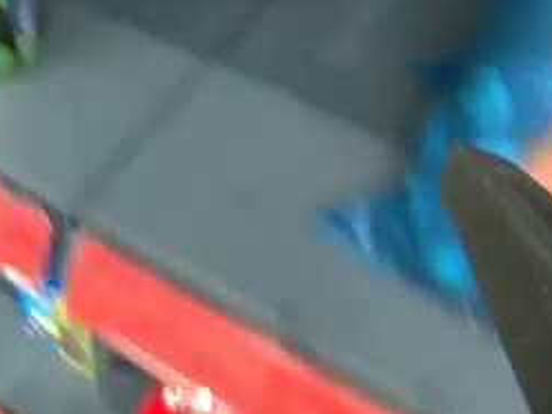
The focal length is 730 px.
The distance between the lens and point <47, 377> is 70.2 centimeters.
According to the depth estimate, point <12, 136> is 34.7 centimeters from the camera.
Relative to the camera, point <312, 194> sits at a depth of 35.5 centimeters.
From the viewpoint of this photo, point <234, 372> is 31.6 centimeters away.
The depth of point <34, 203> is 32.8 centimeters.
